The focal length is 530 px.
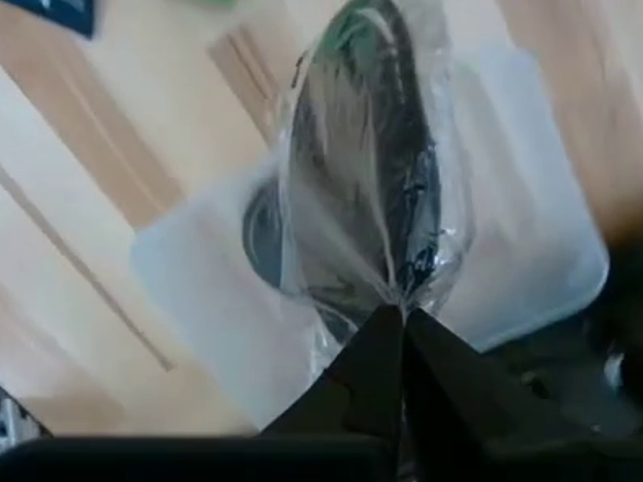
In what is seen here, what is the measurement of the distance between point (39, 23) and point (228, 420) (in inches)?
9.89

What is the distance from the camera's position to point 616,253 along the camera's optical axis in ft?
0.904

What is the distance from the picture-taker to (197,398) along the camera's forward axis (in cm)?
34.6

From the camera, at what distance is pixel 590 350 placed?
285mm

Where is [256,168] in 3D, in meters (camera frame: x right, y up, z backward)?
(-0.034, 0.038, -0.283)

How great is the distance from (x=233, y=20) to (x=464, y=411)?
0.235 meters

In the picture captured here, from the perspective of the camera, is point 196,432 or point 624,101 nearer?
point 624,101

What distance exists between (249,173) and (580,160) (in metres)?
0.176

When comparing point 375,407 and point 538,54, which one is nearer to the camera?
point 375,407

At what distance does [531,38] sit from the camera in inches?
9.94

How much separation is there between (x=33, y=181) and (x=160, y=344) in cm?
11.6

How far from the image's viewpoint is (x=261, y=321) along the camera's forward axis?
0.321m

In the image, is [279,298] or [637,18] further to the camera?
[279,298]

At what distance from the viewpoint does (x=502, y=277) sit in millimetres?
304

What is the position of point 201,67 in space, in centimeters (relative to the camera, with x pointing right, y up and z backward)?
(-5.9, 8.5, -26.4)

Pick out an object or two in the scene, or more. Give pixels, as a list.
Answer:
- small clear tray [520, 253]

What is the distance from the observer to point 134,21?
0.841 ft

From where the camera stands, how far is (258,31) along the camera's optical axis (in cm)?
25.6
